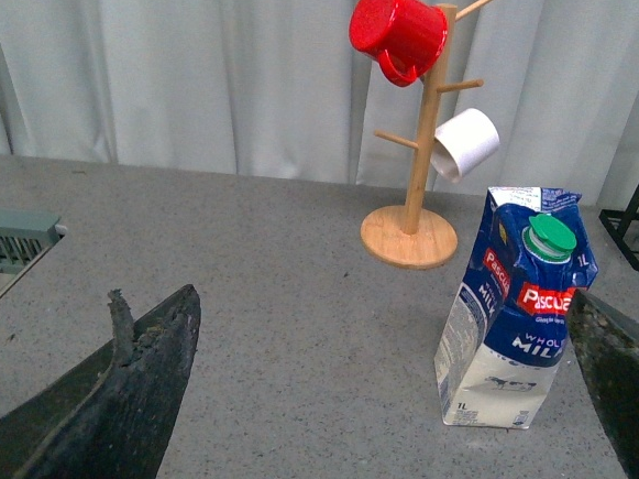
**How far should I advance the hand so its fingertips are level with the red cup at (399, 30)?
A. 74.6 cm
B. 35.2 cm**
B. 35.2 cm

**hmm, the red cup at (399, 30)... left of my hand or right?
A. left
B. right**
B. right

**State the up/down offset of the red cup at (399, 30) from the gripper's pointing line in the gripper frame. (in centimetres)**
1.8 cm up

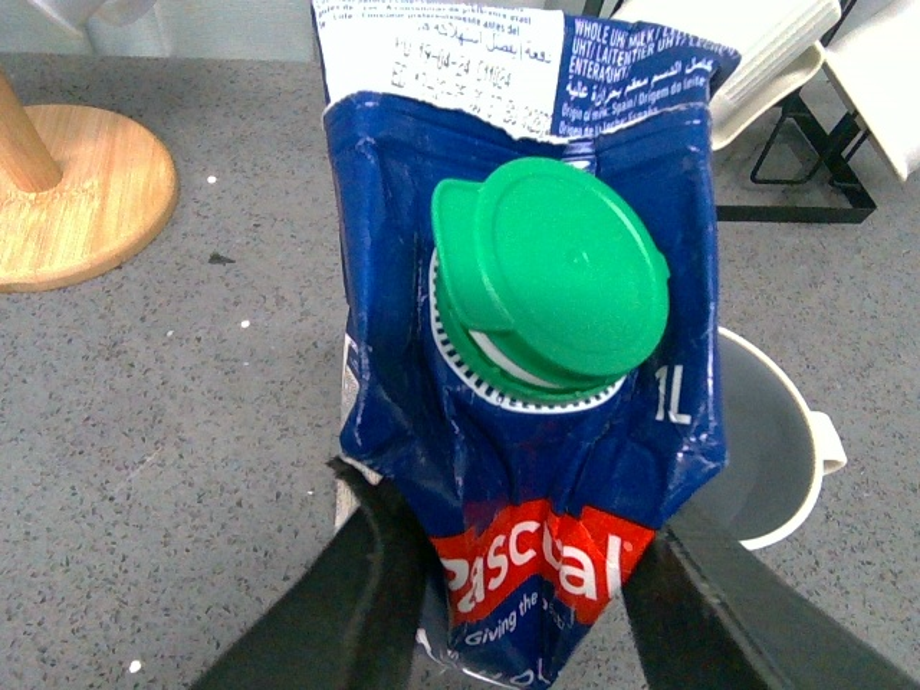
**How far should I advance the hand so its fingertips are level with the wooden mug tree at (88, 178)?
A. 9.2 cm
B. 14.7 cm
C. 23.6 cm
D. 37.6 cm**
C. 23.6 cm

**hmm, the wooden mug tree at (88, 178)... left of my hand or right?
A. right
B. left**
B. left

